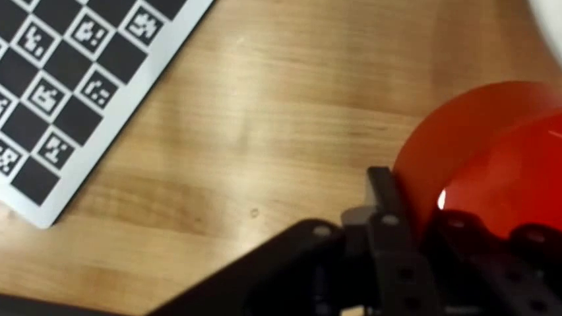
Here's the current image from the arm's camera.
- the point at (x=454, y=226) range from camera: 12 centimetres
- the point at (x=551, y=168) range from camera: 18 centimetres
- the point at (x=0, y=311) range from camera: 28 centimetres
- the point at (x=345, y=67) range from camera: 24 centimetres
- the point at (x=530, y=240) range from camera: 11 centimetres
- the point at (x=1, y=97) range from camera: 26 centimetres
